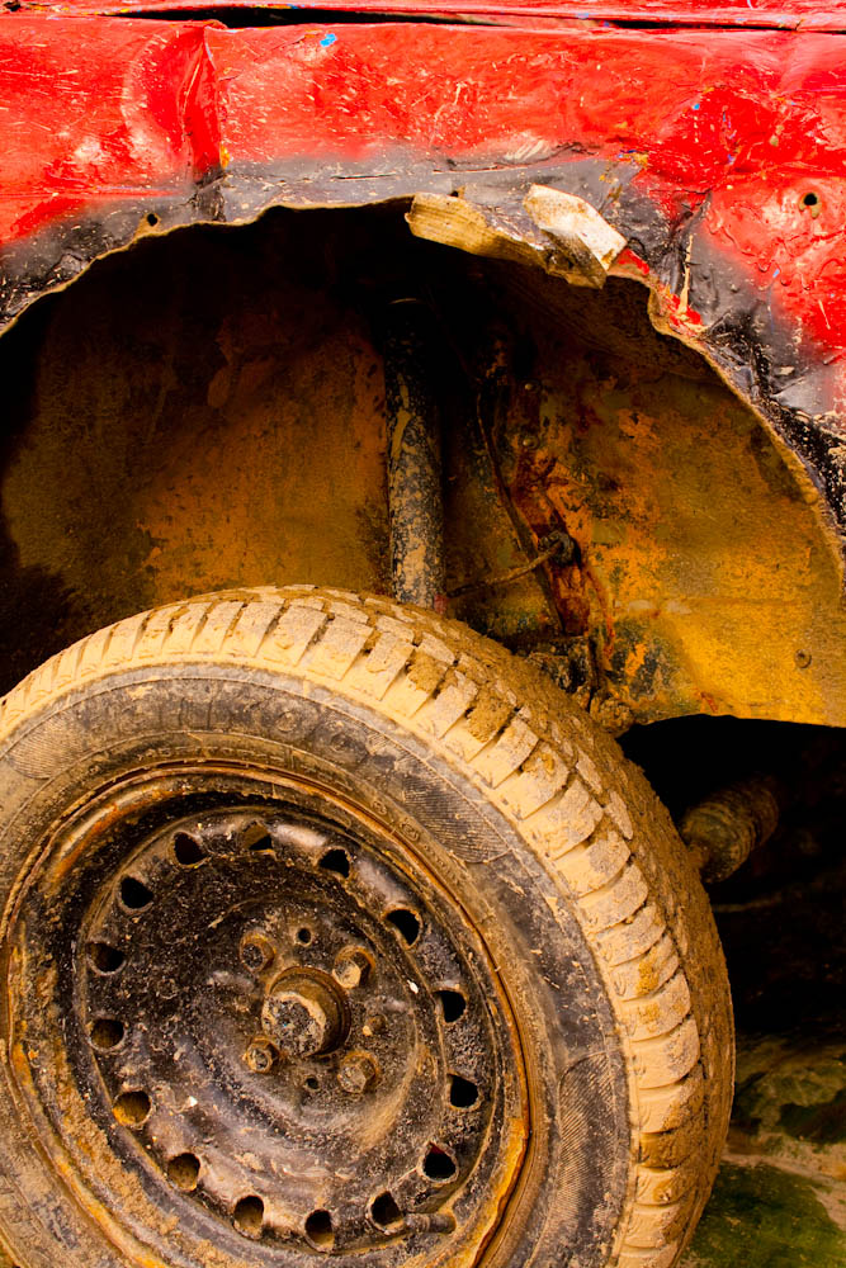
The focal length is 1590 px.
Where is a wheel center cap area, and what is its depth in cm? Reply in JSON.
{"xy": [305, 1013], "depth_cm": 107.1}
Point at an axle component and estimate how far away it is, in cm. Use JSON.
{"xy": [731, 826], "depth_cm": 124.3}
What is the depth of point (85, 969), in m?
1.142
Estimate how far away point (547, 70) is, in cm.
97.3
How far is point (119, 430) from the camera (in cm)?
126.0
